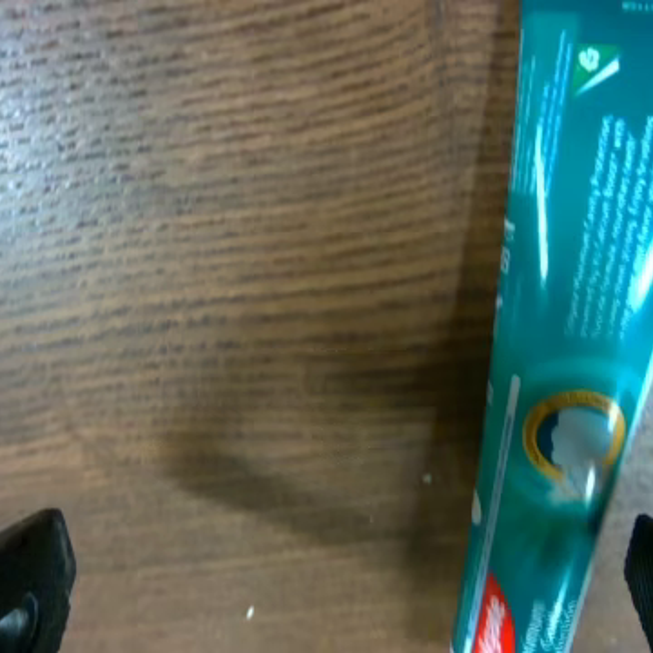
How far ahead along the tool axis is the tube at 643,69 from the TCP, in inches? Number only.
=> 0.2
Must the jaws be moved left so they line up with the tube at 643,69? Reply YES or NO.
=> NO
